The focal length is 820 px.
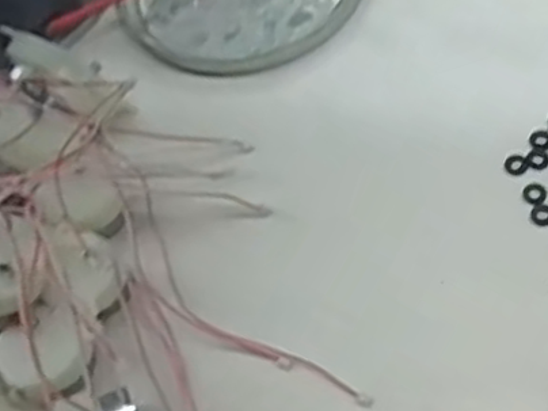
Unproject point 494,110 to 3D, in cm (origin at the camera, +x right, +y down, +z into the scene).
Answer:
(10.1, -4.4, 36.9)

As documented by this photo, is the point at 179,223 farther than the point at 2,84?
No

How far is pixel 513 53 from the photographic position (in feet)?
1.272

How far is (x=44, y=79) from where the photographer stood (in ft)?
1.335

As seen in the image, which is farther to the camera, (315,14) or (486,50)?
(315,14)

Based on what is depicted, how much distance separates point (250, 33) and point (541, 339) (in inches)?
8.63

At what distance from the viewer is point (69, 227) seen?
365 millimetres

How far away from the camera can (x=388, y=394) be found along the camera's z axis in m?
0.322

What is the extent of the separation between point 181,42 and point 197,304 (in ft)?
0.493

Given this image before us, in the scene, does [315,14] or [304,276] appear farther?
[315,14]

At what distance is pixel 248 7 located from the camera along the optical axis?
445mm

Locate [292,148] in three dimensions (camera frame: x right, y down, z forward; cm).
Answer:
(1.0, -2.7, 39.3)

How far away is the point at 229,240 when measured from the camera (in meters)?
0.373

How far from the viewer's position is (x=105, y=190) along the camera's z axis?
1.260 feet

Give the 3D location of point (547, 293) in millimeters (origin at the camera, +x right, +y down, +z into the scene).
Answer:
(110, 36, 320)

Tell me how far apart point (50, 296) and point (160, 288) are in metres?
0.041

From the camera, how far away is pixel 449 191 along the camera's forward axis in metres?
0.357

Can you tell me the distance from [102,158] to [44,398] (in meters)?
0.104

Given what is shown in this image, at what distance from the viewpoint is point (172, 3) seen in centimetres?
45.9

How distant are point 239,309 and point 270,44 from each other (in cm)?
14.2

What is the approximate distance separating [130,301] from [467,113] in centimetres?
16.7
